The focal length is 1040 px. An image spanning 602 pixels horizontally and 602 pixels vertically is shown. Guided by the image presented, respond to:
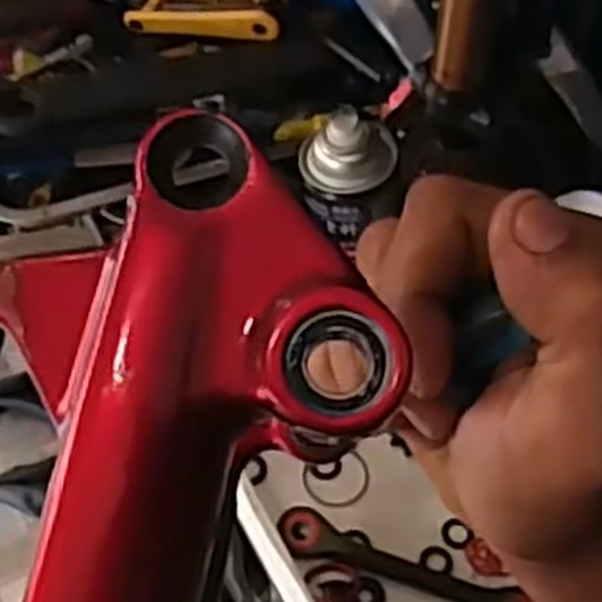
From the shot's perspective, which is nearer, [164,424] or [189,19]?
[164,424]

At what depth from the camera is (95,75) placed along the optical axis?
2.585ft

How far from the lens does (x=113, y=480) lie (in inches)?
8.17

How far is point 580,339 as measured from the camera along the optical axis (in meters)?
0.217

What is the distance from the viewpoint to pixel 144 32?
84.5 cm

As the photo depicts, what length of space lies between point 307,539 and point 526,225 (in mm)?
437

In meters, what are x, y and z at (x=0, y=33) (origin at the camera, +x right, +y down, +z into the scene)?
(-0.243, -0.217, 0.849)

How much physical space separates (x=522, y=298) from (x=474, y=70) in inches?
12.77

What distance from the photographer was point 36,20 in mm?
854

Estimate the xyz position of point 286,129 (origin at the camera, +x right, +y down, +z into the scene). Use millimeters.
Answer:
(-10, -128, 775)

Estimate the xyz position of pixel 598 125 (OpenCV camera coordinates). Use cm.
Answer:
(23.9, -14.1, 82.2)

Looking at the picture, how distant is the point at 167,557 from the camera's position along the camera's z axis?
21.3cm

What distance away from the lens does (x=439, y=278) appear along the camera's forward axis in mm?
241

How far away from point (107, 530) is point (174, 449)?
20mm

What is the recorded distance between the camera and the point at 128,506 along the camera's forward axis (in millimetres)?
209

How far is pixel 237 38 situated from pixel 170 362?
25.30 inches

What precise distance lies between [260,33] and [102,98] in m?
0.132

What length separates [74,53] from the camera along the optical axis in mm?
812
